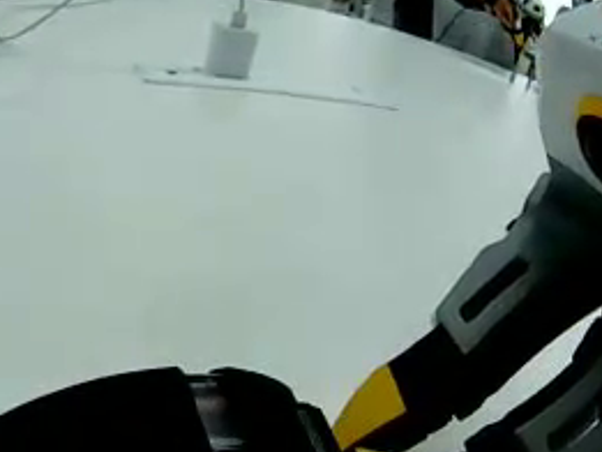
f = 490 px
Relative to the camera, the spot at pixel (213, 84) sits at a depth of 44.9 centimeters.
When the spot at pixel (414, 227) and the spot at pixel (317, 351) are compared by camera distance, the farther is the spot at pixel (414, 227).
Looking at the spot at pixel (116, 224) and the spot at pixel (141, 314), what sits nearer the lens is the spot at pixel (141, 314).
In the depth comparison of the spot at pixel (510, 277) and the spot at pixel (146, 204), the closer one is the spot at pixel (510, 277).
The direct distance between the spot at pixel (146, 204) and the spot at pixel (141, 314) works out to 8.6 centimeters.
